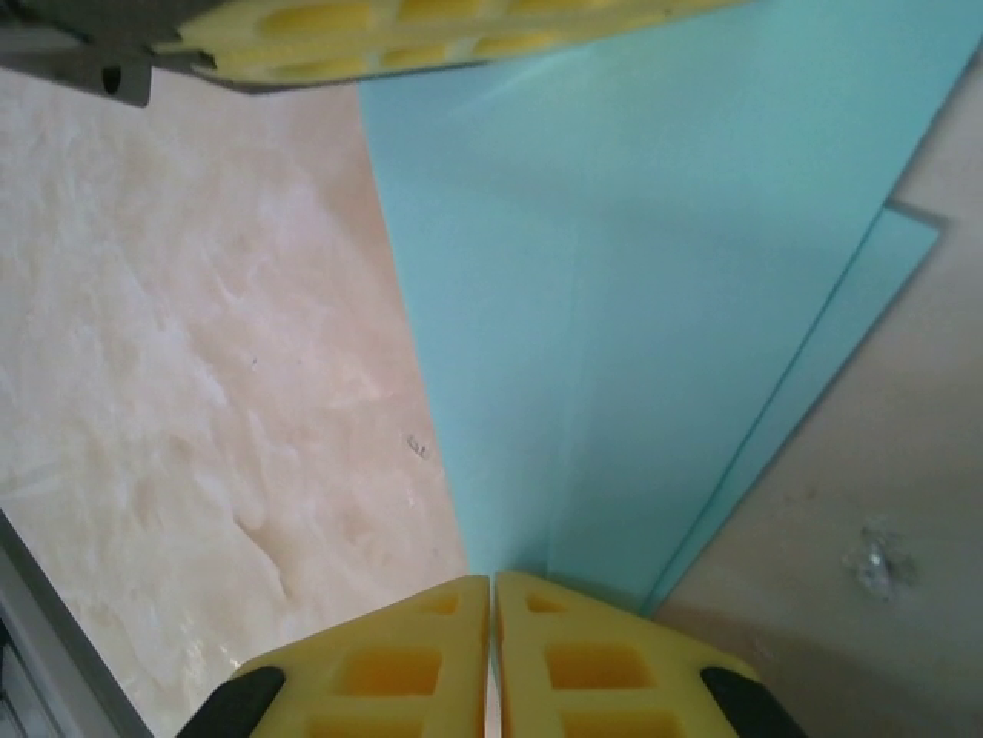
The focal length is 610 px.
> how far should the hand go to the side and up or down to be in front of the blue paper located at (630,216)
right by 1.8 centimetres and up by 5.7 centimetres
> How far forward until the jaws are level with the blue paper located at (630,216)?
1.3 centimetres
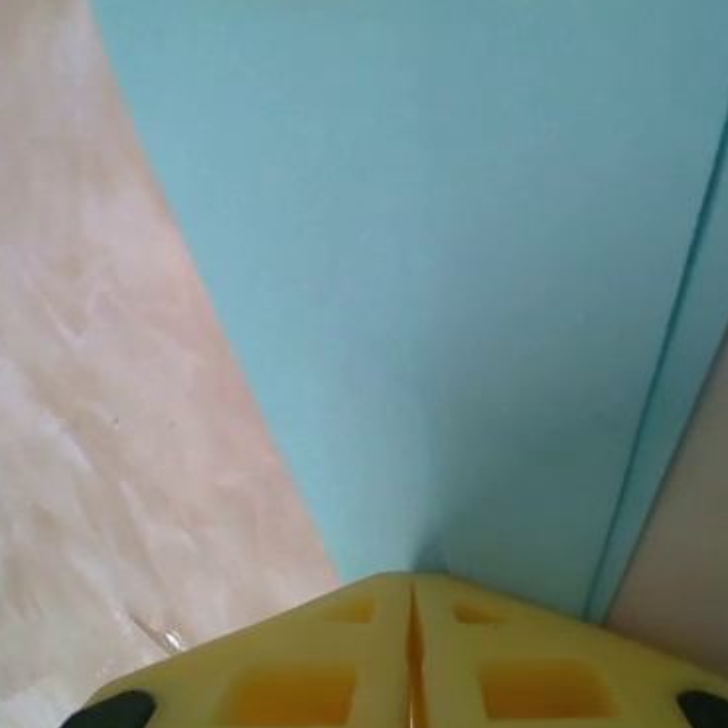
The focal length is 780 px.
> how far should the hand go to the side and up or down to be in front of the blue paper located at (429,70)
right by 0.0 centimetres and up by 6.1 centimetres
> How far forward until the jaws are level with the blue paper located at (429,70)?
1.2 centimetres
